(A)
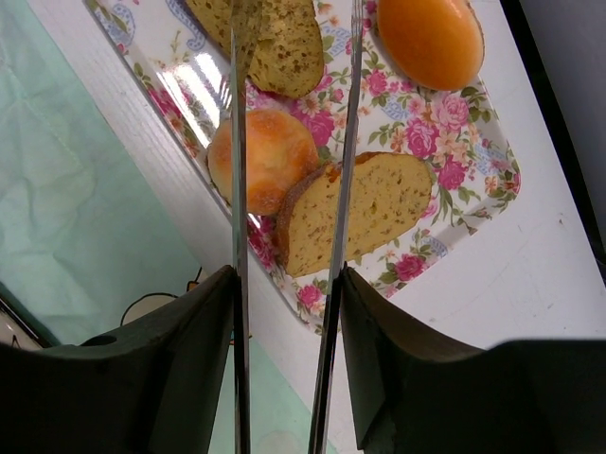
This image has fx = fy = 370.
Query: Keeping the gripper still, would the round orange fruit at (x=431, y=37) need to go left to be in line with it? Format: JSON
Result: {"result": true}
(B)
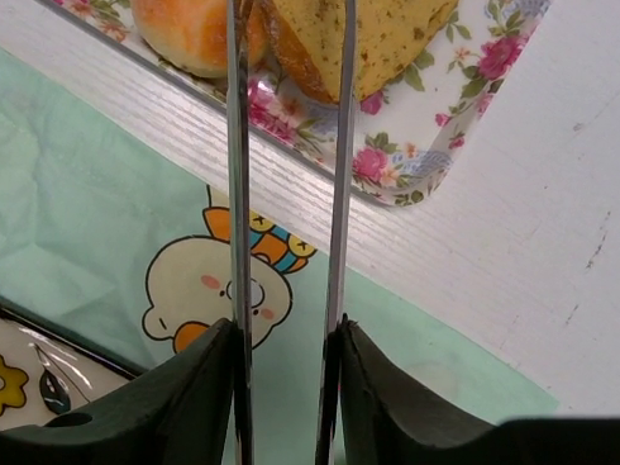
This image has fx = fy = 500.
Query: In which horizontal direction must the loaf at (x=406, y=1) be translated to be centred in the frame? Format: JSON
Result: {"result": "left"}
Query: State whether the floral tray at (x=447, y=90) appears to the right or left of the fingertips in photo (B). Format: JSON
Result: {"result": "right"}
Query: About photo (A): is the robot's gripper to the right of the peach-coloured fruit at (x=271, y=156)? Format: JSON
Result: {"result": true}
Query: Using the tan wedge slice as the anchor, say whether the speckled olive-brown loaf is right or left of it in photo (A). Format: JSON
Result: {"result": "left"}
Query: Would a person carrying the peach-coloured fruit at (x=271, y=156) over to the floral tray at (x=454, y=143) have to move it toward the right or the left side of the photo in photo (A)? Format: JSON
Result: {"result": "right"}
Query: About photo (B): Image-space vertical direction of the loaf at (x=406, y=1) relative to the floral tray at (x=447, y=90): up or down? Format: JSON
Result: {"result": "up"}
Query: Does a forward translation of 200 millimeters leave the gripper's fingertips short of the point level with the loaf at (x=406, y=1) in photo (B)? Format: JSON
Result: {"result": false}
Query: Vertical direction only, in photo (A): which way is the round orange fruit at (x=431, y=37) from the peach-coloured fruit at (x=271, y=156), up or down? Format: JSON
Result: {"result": "up"}
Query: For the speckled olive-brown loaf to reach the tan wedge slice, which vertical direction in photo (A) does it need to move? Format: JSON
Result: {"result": "down"}
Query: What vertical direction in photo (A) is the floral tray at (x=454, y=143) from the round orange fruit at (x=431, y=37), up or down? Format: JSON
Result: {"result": "down"}
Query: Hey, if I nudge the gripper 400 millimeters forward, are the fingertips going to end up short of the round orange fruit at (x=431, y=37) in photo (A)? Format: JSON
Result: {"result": false}
